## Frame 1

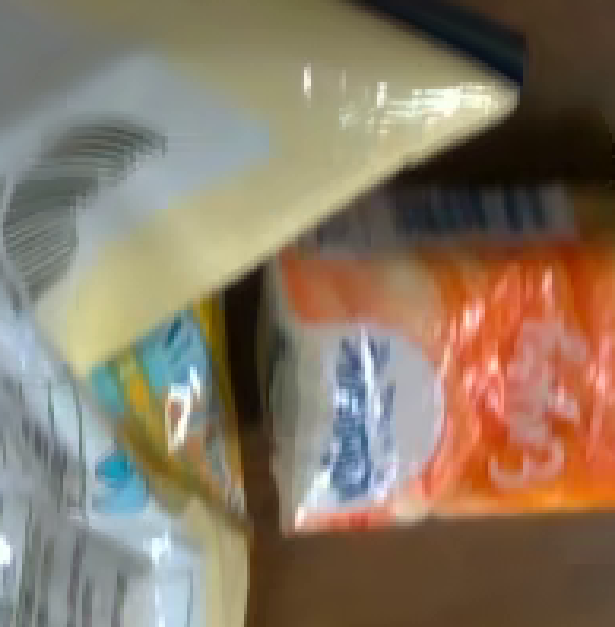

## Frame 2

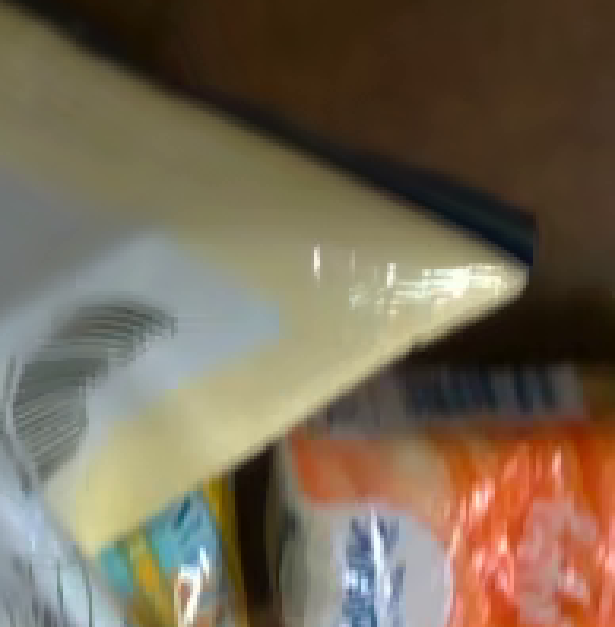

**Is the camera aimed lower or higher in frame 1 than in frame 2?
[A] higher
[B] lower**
[B]

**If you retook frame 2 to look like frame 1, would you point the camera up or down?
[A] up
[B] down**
[B]

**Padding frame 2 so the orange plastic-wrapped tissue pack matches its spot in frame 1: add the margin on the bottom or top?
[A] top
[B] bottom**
[B]

